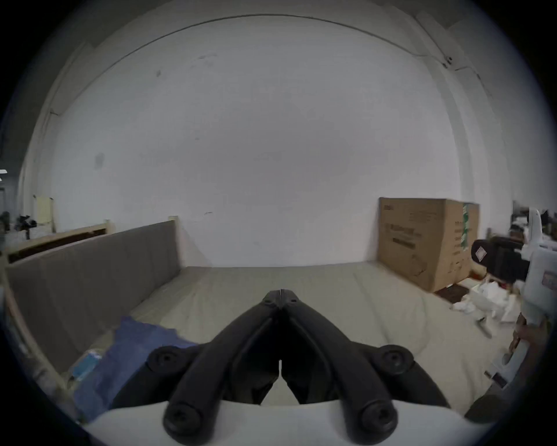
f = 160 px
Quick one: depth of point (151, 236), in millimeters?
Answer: Its depth is about 752 millimeters.
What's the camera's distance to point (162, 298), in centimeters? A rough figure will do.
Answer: The camera is 64 centimeters from point (162, 298).
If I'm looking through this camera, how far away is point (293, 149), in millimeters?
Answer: 1037 millimeters or so.
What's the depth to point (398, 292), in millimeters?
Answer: That's 658 millimeters.
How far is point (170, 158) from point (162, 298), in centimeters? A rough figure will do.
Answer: They're about 97 centimeters apart.
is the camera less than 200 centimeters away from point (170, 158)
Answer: Yes
